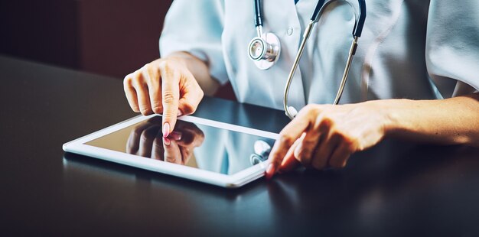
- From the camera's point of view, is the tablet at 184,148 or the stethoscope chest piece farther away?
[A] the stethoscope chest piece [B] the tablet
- A
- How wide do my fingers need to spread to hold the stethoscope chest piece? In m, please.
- 0.04 m.
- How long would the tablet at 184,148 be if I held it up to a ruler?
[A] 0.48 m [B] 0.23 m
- B
